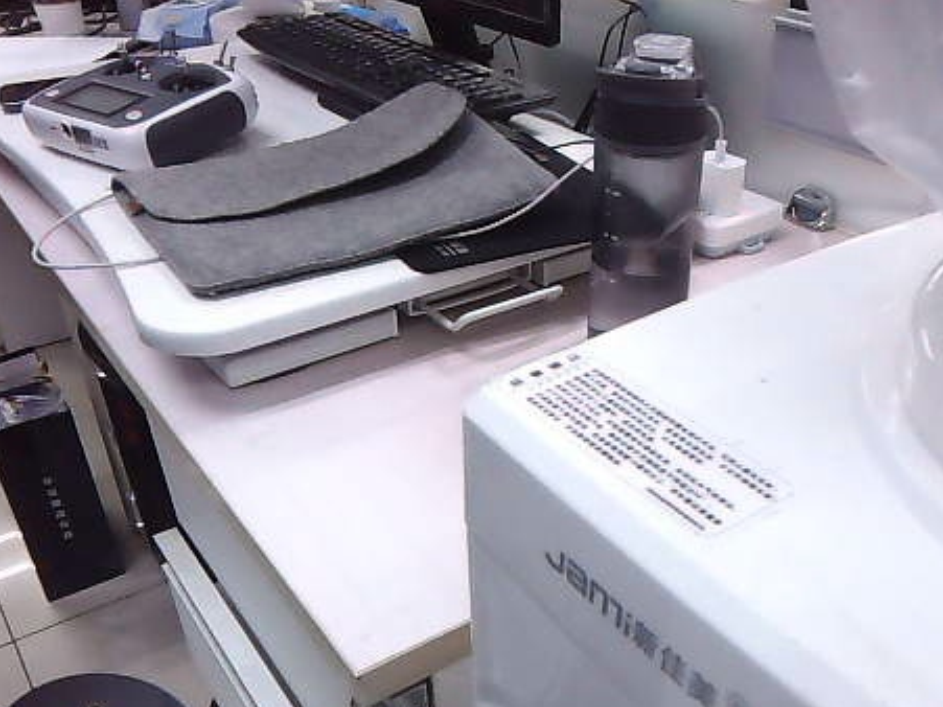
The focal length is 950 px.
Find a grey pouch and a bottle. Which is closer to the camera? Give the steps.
Grey pouch: at (417, 170), depth ≈ 75.1 cm
Bottle: at (649, 128), depth ≈ 57.2 cm
Comparison: 57.2 < 75.1
Closer to the camera: bottle
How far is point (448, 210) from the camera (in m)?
0.69
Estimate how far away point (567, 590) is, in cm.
23.2
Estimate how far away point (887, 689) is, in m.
0.17
